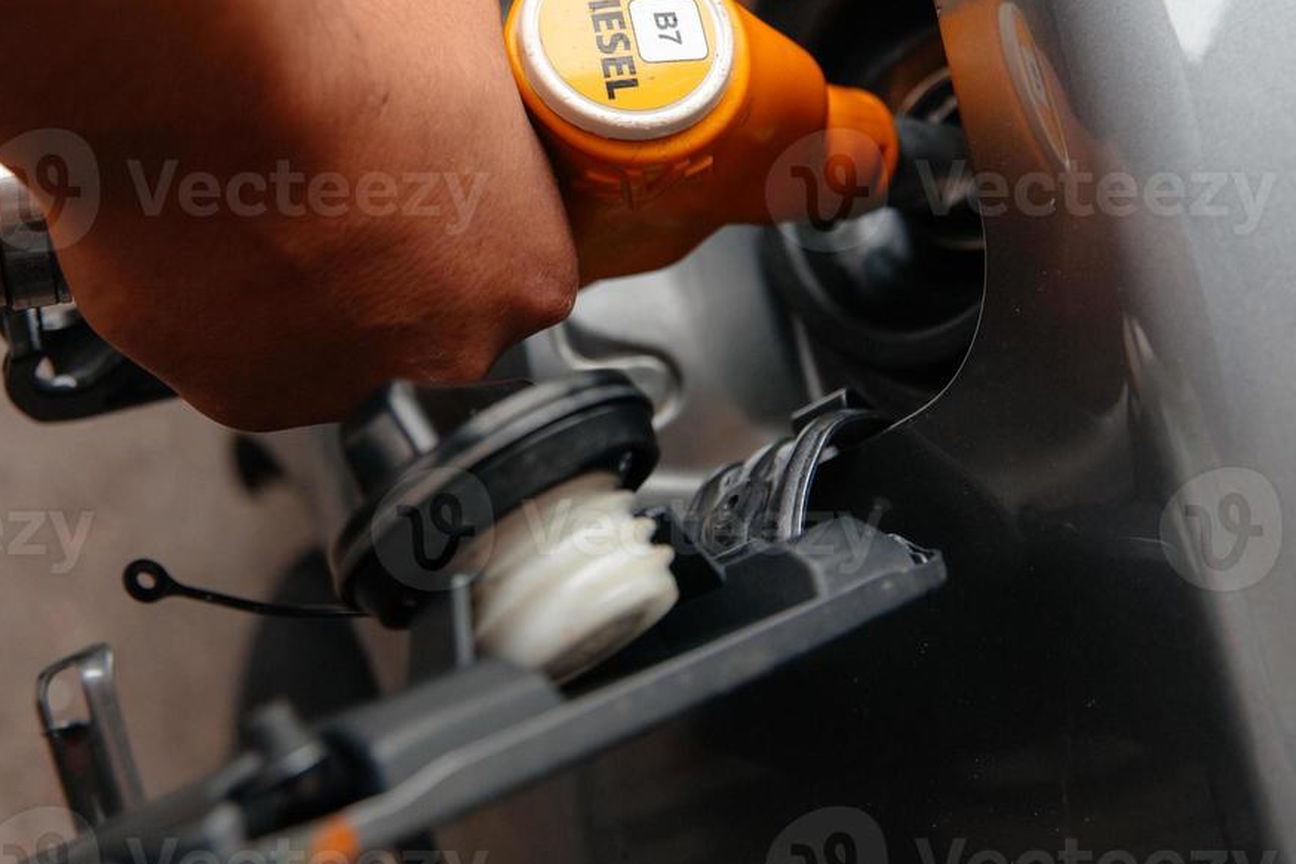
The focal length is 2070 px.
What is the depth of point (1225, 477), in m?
0.456
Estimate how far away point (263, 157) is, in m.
0.463
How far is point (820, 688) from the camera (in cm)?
51.7
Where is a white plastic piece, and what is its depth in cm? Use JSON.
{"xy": [571, 578], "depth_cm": 44.0}
